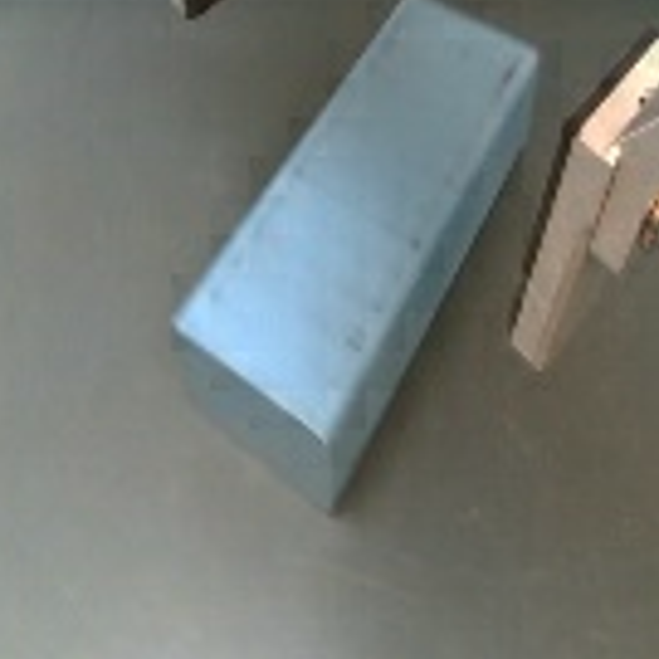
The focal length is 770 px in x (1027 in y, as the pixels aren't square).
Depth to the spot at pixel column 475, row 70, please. Around 7.6 inches
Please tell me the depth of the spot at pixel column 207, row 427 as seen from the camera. Around 7.1 inches
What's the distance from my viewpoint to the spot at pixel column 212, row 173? Around 8.5 inches
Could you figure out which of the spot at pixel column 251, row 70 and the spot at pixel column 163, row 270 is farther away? The spot at pixel column 251, row 70
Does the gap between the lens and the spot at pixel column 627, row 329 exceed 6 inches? Yes
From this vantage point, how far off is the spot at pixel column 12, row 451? Around 7.0 inches
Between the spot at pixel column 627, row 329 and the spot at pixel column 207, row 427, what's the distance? Around 4.1 inches
